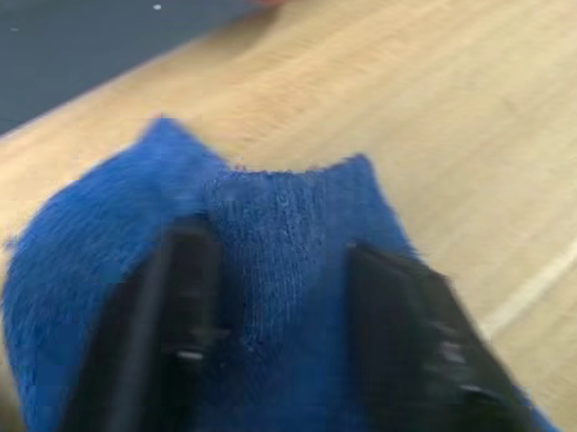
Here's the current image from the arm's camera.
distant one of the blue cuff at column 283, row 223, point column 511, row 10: Point column 511, row 10.
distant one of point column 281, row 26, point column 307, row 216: Point column 281, row 26.
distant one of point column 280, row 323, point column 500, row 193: Point column 500, row 193.
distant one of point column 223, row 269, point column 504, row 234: Point column 504, row 234.
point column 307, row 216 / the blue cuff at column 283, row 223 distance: 5 mm.
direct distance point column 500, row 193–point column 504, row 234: 11 mm.
